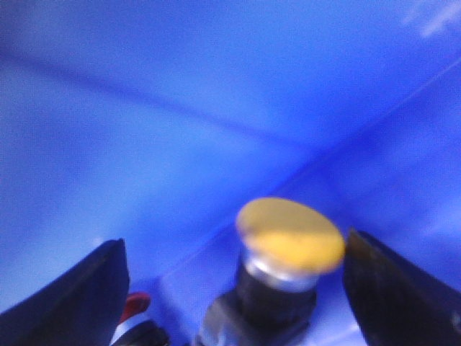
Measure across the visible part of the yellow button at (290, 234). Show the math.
Actual span ≈ 2.6 cm
Edges: (275, 266), (305, 206)
Span in pixels = √((305 - 275)² + (266 - 206)²) = 67 px
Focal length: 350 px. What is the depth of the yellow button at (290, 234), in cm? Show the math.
Distance = focal length · actual span / span in pixels = 350 · 2.6 / 67 = 13.6 cm
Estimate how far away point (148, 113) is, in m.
0.097
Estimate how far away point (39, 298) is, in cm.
8.0
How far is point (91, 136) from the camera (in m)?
0.097
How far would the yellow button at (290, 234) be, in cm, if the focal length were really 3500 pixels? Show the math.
Distance = focal length · actual span / span in pixels = 3500 · 2.6 / 67 = 135.8 cm
